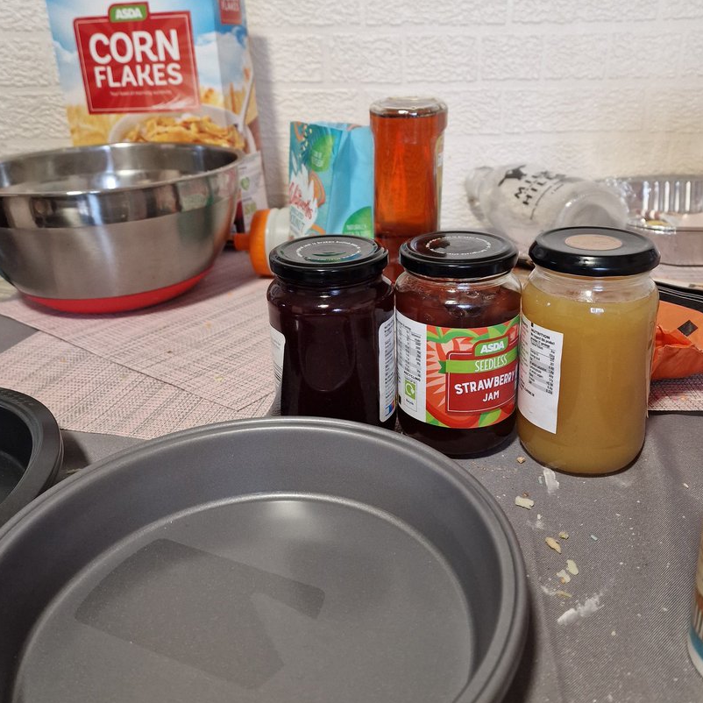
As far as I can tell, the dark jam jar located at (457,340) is four hundred twenty-seven millimetres from the camera.
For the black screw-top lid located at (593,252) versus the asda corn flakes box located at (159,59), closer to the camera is the black screw-top lid.
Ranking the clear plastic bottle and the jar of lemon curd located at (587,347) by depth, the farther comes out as the clear plastic bottle.
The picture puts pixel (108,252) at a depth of six hundred twelve millimetres.
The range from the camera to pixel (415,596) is three hundred seventy-five millimetres.
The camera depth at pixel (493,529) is three hundred sixty millimetres.
